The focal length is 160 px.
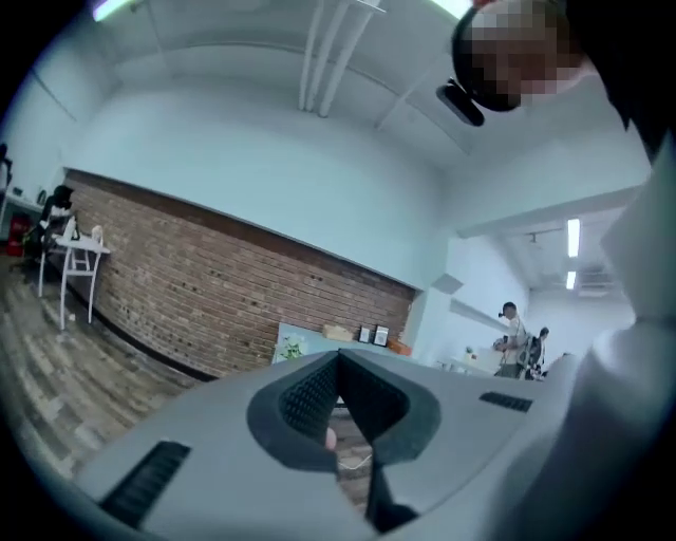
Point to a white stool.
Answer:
(75, 260)

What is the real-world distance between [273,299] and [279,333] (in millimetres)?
329

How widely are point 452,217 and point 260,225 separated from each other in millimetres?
1998

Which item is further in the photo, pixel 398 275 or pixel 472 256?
pixel 472 256

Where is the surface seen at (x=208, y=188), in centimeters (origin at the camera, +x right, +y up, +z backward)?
(-100.4, 64.3, -96.4)

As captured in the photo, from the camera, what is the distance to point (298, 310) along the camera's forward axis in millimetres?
1295

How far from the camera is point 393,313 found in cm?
160.4

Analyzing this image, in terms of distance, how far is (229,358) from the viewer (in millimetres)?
1086

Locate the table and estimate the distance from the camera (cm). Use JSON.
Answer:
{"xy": [330, 341], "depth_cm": 116.1}

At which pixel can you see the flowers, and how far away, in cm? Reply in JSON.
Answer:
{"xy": [294, 346], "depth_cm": 71.9}

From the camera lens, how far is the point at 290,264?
1.291 metres

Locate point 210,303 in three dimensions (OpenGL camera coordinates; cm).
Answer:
(-100.7, -26.3, -106.3)

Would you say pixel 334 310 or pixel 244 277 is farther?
pixel 334 310

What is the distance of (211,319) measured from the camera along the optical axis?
1.059m

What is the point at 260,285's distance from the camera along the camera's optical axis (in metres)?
1.204

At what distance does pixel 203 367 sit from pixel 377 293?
68.78 inches

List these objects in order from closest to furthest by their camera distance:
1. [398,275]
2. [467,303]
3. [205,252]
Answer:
[205,252], [398,275], [467,303]

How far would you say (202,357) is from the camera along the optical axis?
1.006 m

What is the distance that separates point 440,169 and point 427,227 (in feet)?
3.549

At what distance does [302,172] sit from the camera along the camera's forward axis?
1.213 m
